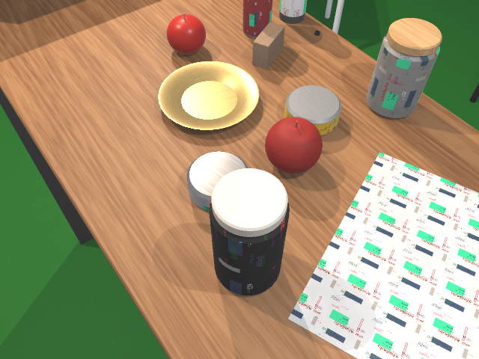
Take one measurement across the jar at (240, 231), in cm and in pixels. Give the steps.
True span: about 7.5 cm
Edges: (211, 231), (286, 231)
Span in the image = 286 - 211 = 75 px
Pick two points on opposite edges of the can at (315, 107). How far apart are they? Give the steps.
True span: about 8.7 cm
Edges: (288, 95), (339, 118)
Span in the image = sqrt((339 - 288)^2 + (118 - 95)^2) = 56 px
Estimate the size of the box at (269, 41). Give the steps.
True span: about 8.3 cm
Edges: (253, 64), (282, 26)
Span in the image = sqrt((282 - 253)^2 + (64 - 26)^2) = 48 px
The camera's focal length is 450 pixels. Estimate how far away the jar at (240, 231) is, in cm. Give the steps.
Distance = focal length * true span / span in the image = 450 * 7.5 / 75 = 45.0 cm
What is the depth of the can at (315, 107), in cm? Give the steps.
Distance = focal length * true span / span in the image = 450 * 8.7 / 56 = 69.9 cm
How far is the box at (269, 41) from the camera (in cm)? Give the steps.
Distance = focal length * true span / span in the image = 450 * 8.3 / 48 = 77.8 cm
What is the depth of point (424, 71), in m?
0.638
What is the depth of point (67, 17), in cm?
88.3
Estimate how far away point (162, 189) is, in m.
0.630
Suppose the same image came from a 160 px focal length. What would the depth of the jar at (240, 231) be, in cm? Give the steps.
Distance = focal length * true span / span in the image = 160 * 7.5 / 75 = 16.0 cm
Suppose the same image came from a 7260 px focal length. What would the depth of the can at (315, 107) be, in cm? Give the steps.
Distance = focal length * true span / span in the image = 7260 * 8.7 / 56 = 1127.9 cm
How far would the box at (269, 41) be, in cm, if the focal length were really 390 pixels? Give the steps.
Distance = focal length * true span / span in the image = 390 * 8.3 / 48 = 67.4 cm
